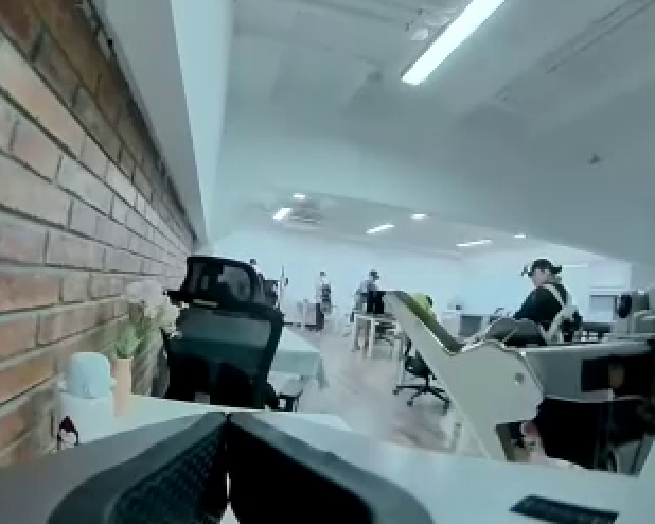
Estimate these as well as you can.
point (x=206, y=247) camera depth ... 2.82 m.
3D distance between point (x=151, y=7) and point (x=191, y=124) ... 0.38 m.
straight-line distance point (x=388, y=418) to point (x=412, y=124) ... 3.09 m.
